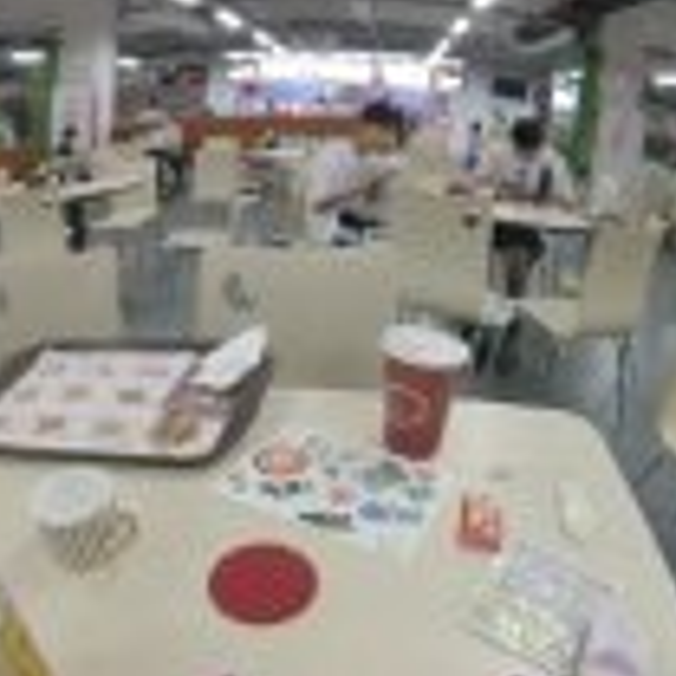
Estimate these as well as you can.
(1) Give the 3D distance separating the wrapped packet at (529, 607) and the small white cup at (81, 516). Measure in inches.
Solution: It comes to 15 inches.
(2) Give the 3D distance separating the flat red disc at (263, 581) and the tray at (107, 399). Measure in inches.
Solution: It comes to 15 inches.
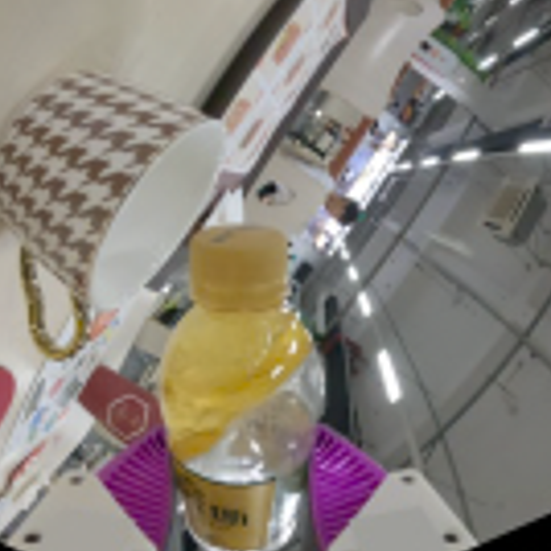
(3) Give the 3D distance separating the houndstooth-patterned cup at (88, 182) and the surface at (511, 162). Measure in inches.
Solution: It comes to 224 inches.
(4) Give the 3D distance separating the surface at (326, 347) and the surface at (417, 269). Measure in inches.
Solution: It comes to 91 inches.
